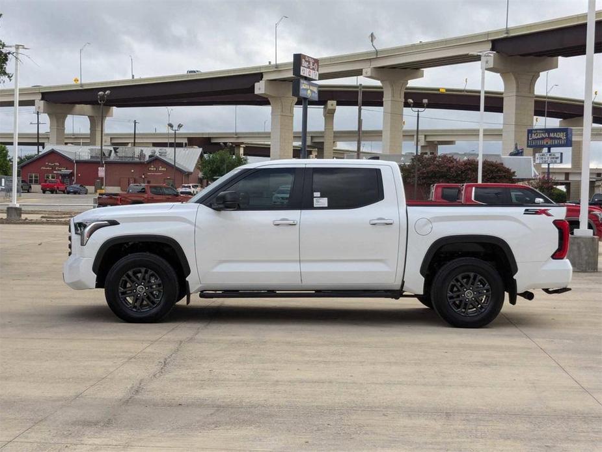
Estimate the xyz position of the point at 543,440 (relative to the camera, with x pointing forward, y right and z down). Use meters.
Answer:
(5.05, 1.72, 1.52)

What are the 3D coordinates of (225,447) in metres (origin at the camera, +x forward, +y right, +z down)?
(4.86, -0.51, 1.50)

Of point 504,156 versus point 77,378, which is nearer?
point 77,378

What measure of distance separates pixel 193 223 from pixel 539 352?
4329 mm

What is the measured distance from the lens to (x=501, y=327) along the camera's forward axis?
30.6 ft

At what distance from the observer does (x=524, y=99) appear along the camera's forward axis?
59562 mm

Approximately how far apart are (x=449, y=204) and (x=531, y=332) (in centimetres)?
192

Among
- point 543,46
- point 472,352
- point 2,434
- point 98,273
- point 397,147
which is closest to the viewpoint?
point 2,434

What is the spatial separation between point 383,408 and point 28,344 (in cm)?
433

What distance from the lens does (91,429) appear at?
204 inches

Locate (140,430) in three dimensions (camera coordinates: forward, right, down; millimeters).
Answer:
(5176, -1165, 1483)

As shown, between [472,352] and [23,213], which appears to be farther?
[23,213]

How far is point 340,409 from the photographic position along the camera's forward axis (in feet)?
18.6

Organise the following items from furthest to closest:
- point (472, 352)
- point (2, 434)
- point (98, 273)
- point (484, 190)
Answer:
point (484, 190)
point (98, 273)
point (472, 352)
point (2, 434)

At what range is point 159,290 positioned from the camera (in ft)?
29.4

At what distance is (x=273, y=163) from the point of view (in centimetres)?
915

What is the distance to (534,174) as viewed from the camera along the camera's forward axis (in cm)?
5659

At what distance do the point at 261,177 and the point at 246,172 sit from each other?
0.68 ft

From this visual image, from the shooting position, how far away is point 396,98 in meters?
70.9

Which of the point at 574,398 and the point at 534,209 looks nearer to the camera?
the point at 574,398

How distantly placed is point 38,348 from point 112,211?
2.08 m

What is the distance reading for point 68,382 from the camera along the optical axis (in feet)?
21.0

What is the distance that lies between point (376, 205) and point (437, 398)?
11.1 feet
